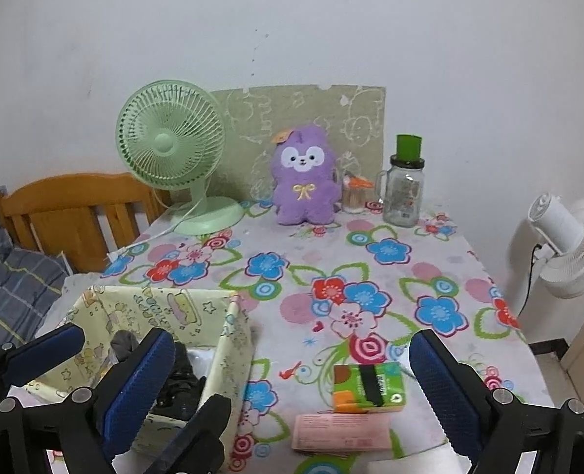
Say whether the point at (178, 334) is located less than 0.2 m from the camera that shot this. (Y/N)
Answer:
N
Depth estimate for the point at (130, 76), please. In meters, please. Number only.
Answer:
0.624
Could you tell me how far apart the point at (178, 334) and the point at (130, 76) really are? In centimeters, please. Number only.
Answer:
68.4
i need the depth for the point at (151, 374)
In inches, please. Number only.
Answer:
3.4
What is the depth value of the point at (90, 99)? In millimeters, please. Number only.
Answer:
653
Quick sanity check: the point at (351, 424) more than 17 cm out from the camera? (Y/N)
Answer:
Y
